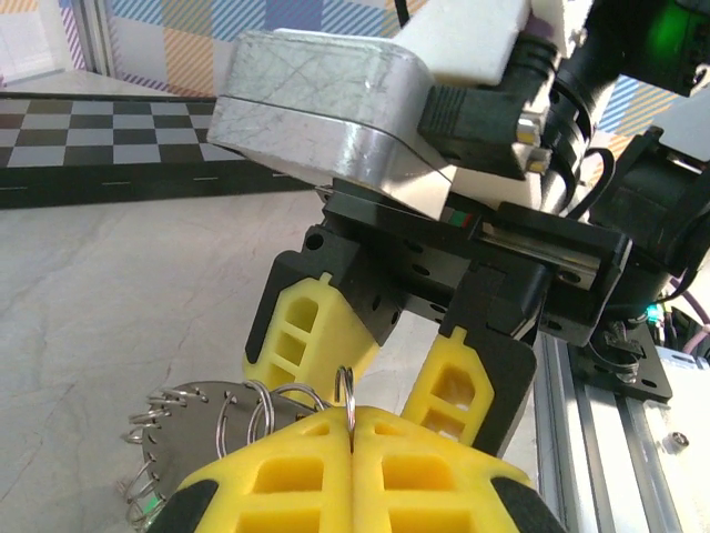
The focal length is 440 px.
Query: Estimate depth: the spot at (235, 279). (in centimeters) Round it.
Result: 35cm.
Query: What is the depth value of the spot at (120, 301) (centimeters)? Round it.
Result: 32cm.
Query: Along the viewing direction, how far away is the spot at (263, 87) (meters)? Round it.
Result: 0.08m.
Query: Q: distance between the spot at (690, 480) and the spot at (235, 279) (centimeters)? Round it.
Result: 34cm.
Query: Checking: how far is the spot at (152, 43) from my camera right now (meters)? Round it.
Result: 0.71m.
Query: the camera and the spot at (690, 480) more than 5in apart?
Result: Yep.
